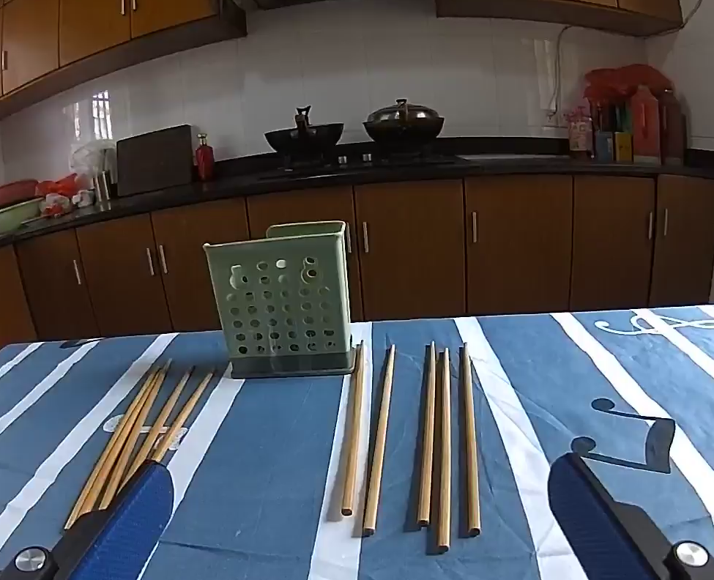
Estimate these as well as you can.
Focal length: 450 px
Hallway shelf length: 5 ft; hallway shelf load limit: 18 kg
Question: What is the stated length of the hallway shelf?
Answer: The stated length of the hallway shelf is 5 ft.

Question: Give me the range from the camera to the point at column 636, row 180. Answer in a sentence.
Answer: As far as I can tell, the point at column 636, row 180 is 4.8 ft from the camera.

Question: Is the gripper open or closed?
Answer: It is open.

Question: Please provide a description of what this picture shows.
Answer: The picture shows a kitchen in which wooden chopsticks and a green perforated holder rest on a table covered with a blue and white striped cloth, with two blue gripper fingers in the foreground and brown cabinets behind.

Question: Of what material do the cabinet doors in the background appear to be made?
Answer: Wood or a wood-like material.

